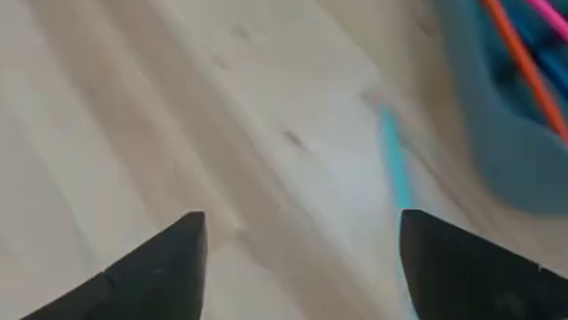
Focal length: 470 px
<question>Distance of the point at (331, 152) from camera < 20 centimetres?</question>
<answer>No.</answer>
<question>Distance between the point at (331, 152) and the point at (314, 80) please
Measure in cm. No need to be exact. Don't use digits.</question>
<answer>Five centimetres.</answer>
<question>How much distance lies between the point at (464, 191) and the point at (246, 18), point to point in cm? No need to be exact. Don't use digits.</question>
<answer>Nineteen centimetres.</answer>
